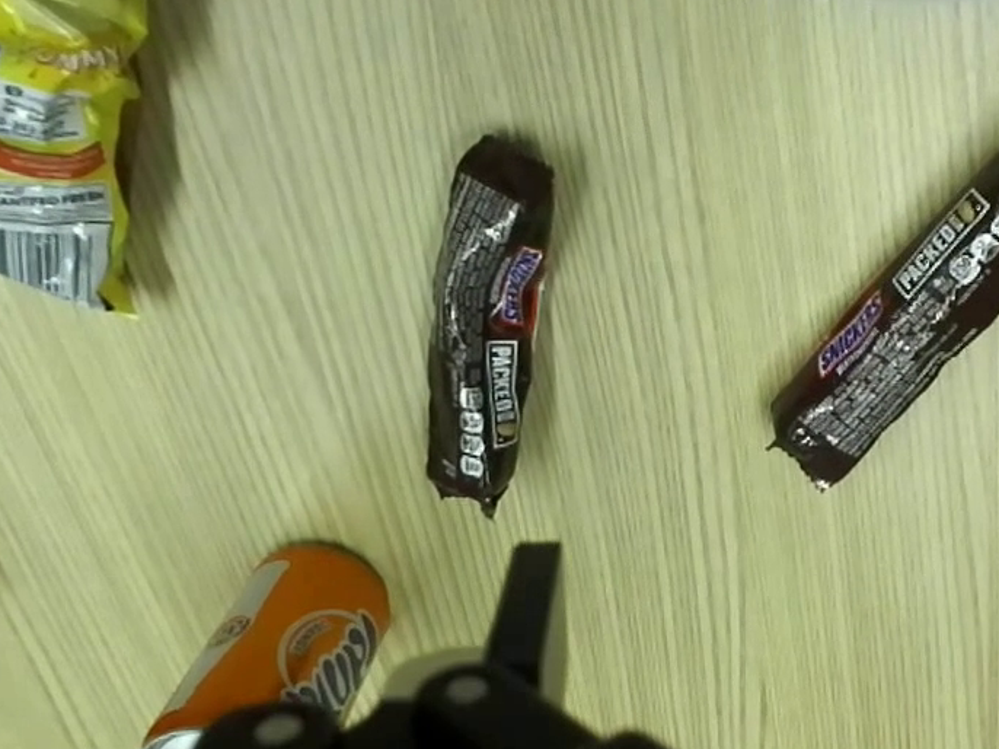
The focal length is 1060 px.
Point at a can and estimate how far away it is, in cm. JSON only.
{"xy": [289, 650], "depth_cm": 36.4}
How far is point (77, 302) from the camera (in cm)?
34.5
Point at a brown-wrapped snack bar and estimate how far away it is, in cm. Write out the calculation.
Pixel: (969, 264)
Edges: (901, 255), (981, 332)
Size in pixels = sqrt((981 - 901)**2 + (332 - 255)**2) = 111 px
Real size ~ 3.5 cm
Distance from the camera = focal length * real size / size in pixels = 1060 * 3.5 / 111 = 33.4 cm
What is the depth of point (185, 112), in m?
0.34
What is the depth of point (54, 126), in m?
0.31
